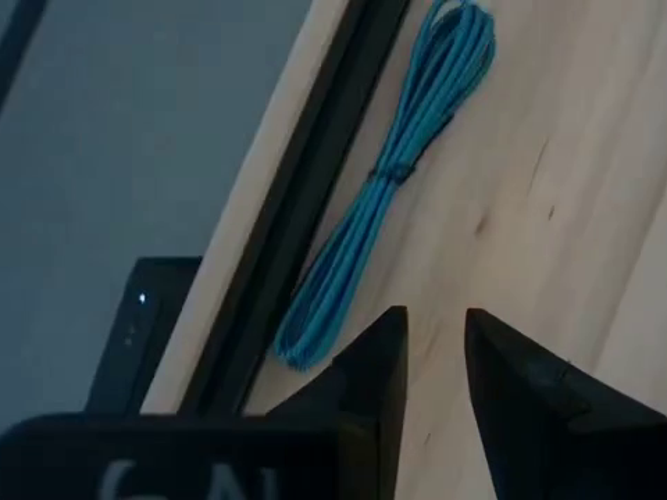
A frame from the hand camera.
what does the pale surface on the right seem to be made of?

it looks like light-coloured wood.

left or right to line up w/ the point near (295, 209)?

I'd say left.

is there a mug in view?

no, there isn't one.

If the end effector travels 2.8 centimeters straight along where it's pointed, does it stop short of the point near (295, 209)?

Yes

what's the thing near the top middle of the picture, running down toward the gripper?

it's a bundle of blue cord, tied around the middle.

